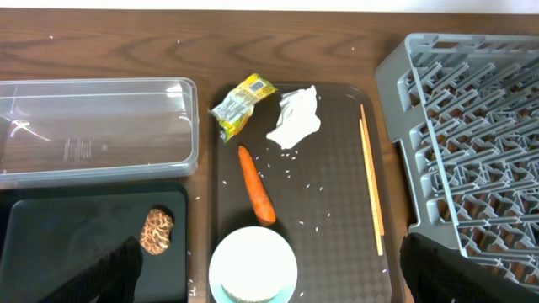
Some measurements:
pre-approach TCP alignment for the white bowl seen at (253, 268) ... Left by 0.03 m, down by 0.26 m
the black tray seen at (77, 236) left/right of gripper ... Left
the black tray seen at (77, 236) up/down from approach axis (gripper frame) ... Down by 0.21 m
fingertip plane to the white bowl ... 0.21 m
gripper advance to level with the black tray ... 0.23 m
